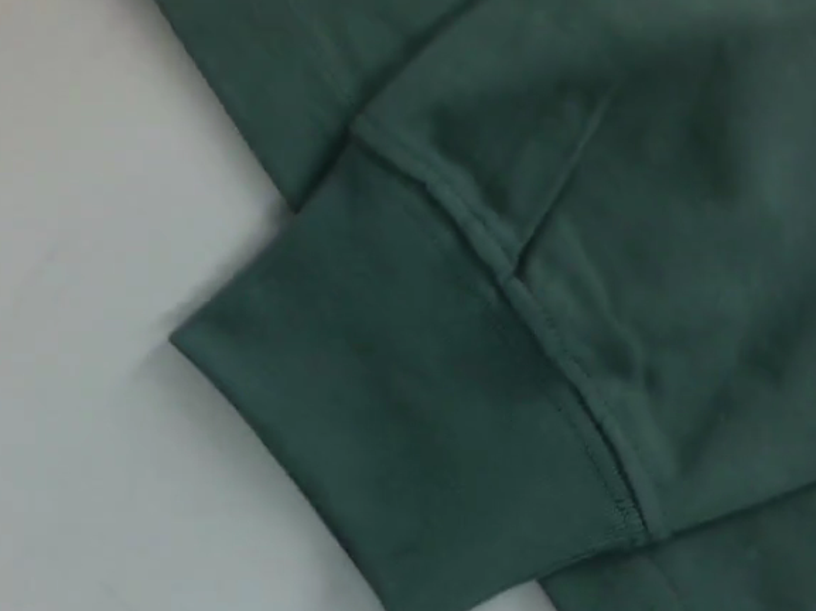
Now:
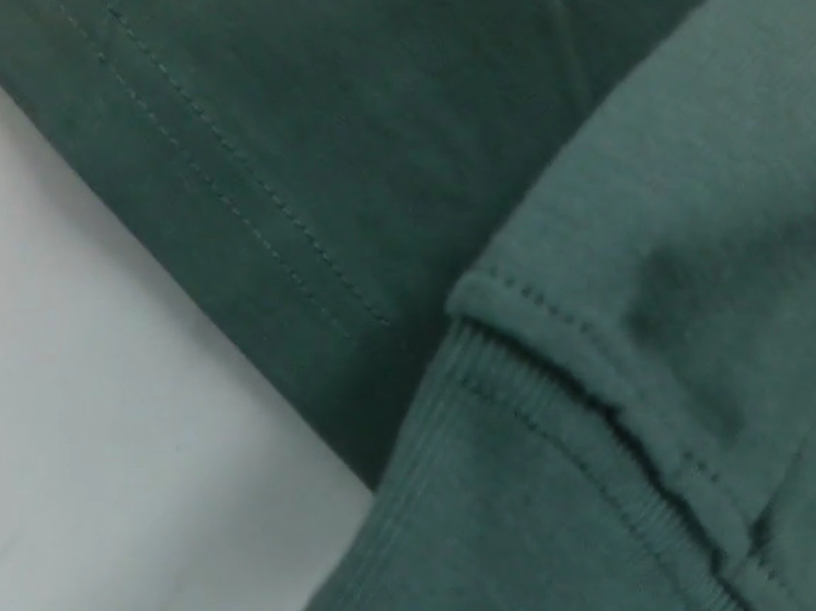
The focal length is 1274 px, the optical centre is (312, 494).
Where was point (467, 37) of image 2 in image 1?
out of view
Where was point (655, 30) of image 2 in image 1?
out of view
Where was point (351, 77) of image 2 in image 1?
out of view
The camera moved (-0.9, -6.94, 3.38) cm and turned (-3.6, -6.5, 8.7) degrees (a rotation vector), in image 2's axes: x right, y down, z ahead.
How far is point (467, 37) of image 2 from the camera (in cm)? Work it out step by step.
Match in image 1: out of view, so can't triangulate
Depth by eye ≈ 18.9 cm
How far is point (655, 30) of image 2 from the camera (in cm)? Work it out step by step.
Match in image 1: out of view, so can't triangulate
Depth by eye ≈ 18.3 cm
